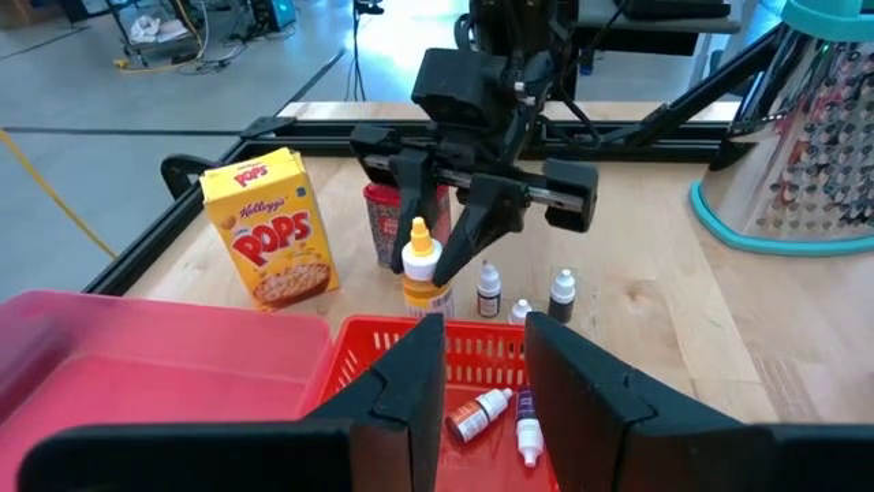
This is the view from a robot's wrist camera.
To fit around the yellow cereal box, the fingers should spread 7.2 centimetres.
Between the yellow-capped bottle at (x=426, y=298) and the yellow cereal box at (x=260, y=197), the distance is 14.0 centimetres.
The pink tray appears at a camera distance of 34.8 centimetres.
